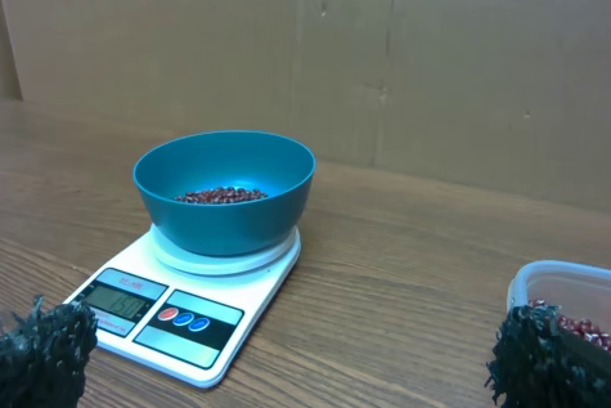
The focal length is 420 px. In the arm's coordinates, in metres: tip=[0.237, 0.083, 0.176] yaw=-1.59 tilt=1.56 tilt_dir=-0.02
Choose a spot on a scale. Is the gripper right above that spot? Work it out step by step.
Scale: pixel (179, 300)
Spot straight below the gripper: below the image
Error right in the image: about -0.095 m
Error up in the image: about 0.195 m
Image right, in the arm's axes = (cos(yaw), sin(yaw)) = (cos(-1.59), sin(-1.59)) = (-0.019, -1.000)
Image up, in the arm's axes = (-sin(yaw), cos(yaw)) = (1.000, -0.019)
Move = error right * image right + error up * image up = -0.095 * (-0.019, -1.000) + 0.195 * (1.000, -0.019) = (0.197, 0.091) m
Goal = tip + move = (0.237, 0.083) + (0.197, 0.091) = (0.434, 0.174) m
Distance to move = sqrt(0.197^2 + 0.091^2) = 0.217 m
Lined up (within 0.02 m)? 0.217 >= 0.02, so no
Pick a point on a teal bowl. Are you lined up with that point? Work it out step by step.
Teal bowl: pixel (242, 158)
Spot straight below the gripper: below the image
Error right in the image: about -0.063 m
Error up in the image: about 0.365 m
Image right, in the arm's axes = (cos(yaw), sin(yaw)) = (cos(-1.59), sin(-1.59)) = (-0.019, -1.000)
Image up, in the arm's axes = (-sin(yaw), cos(yaw)) = (1.000, -0.019)
Move = error right * image right + error up * image up = -0.063 * (-0.019, -1.000) + 0.365 * (1.000, -0.019) = (0.366, 0.056) m
Goal = tip + move = (0.237, 0.083) + (0.366, 0.056) = (0.603, 0.139) m
Distance to move = sqrt(0.366^2 + 0.056^2) = 0.370 m
Lined up (within 0.02 m)? 0.370 >= 0.02, so no
